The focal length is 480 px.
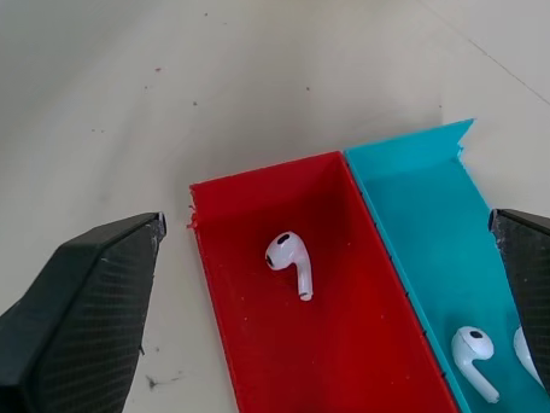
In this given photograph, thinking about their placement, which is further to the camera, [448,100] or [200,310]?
[448,100]

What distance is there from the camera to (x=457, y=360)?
0.647 feet

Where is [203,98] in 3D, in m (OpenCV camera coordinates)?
(-0.044, -0.067, 0.296)

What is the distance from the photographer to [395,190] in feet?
0.807

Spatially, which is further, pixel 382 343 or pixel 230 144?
pixel 230 144

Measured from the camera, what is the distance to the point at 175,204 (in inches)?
10.02

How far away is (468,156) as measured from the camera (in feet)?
0.901

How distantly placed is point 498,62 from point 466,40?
0.028 m

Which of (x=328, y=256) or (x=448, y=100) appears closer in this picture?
(x=328, y=256)

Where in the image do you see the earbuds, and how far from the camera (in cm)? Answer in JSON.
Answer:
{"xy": [290, 260], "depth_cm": 21.9}

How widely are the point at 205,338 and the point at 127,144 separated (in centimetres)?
12.4

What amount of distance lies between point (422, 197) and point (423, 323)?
82mm

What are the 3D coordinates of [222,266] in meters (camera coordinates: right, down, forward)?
(-0.025, 0.028, 0.229)

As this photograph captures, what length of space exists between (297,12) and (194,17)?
7.2 cm

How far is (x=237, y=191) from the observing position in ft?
0.746

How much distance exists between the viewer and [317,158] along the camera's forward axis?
224 millimetres

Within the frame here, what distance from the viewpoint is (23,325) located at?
0.210 feet

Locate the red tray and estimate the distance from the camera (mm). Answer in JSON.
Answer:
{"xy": [314, 359], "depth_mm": 206}

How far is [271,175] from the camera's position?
22.6 centimetres
